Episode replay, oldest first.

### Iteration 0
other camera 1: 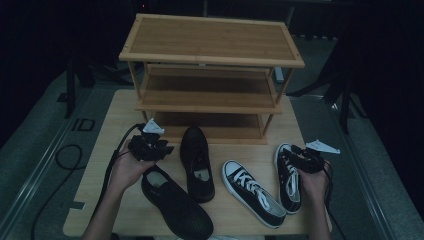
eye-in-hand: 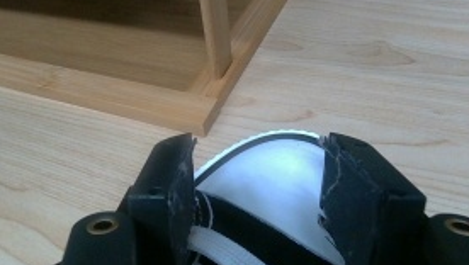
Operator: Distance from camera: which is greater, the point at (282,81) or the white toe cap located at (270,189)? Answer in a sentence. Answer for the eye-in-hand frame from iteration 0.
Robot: The point at (282,81) sits farther back.
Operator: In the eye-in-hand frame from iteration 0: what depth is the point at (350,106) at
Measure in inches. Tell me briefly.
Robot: Estimated at 8.0 inches.

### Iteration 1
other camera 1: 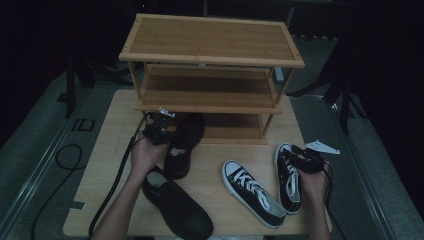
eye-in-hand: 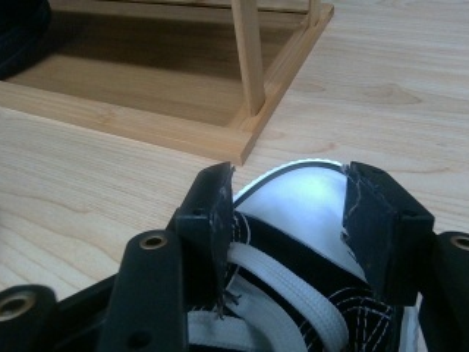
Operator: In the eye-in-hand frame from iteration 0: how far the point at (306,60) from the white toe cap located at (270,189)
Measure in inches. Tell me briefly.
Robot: 6.0 inches or so.
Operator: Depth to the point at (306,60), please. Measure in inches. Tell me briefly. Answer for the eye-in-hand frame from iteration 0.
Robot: Looks like 9.2 inches.
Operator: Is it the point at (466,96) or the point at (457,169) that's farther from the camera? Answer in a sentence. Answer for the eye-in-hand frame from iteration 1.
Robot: The more distant is the point at (466,96).
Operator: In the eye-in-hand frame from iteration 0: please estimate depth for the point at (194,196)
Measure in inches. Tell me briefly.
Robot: 3.7 inches, roughly.
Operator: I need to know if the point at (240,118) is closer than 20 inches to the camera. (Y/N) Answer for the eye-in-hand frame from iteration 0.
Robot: Y
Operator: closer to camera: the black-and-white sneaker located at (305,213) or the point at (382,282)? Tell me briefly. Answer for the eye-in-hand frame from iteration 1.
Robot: Should be the point at (382,282).
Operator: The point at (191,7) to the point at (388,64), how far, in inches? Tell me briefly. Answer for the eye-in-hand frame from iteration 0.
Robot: Somewhere around 5.8 inches.
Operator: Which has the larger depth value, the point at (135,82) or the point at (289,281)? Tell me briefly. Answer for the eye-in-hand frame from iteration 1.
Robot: Probably the point at (135,82).
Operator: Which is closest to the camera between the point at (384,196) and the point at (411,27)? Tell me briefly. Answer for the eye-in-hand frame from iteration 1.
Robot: The point at (384,196), I think.
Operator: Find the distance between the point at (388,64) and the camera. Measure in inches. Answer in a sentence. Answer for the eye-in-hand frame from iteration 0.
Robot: It's about 8.9 inches away.
